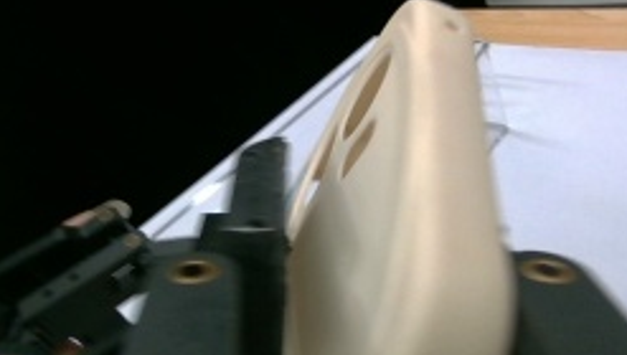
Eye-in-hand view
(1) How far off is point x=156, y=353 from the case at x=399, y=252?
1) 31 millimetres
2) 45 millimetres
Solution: 1)
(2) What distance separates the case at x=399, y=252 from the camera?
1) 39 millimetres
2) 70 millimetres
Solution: 2)
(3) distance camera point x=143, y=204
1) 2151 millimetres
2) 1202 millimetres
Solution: 2)
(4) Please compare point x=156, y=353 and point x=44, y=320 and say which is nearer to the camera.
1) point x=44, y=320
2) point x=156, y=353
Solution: 2)
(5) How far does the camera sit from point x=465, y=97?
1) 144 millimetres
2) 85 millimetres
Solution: 2)
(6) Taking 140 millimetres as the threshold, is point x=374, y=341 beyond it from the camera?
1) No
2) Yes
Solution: 1)
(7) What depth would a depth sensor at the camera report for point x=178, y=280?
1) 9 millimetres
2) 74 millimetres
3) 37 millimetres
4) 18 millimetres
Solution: 2)
